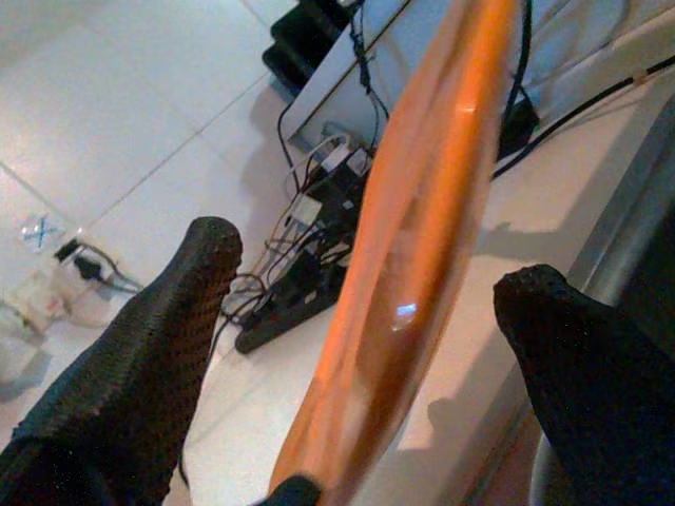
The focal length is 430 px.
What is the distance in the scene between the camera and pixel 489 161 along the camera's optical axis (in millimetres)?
86

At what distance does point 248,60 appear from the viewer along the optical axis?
0.877 meters

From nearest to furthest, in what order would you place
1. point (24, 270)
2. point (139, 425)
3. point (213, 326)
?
point (139, 425) < point (213, 326) < point (24, 270)

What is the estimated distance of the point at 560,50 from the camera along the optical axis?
410 mm

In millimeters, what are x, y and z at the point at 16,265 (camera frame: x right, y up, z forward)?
(-534, -27, 697)

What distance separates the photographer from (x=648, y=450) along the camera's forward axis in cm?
6.0

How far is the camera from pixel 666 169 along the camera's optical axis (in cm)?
27.3

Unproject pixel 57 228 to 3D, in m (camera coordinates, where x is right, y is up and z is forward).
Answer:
(-0.483, 0.036, 0.723)

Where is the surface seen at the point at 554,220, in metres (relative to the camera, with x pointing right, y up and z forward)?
(0.168, 0.022, 0.327)

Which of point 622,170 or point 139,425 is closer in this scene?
point 139,425

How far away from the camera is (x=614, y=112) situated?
370 millimetres

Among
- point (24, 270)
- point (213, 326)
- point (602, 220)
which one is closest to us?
point (213, 326)

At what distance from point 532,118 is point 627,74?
96 mm

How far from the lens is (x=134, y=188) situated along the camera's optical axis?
0.776m

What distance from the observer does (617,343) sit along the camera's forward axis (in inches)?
2.77

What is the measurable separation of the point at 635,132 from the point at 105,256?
0.751m

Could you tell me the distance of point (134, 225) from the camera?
76.9 cm

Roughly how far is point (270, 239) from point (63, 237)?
1.176 ft

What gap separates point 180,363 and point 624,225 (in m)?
0.286

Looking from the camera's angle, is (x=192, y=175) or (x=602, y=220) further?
(x=192, y=175)

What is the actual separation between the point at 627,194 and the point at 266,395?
0.437 meters

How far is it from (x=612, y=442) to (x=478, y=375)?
0.209 m
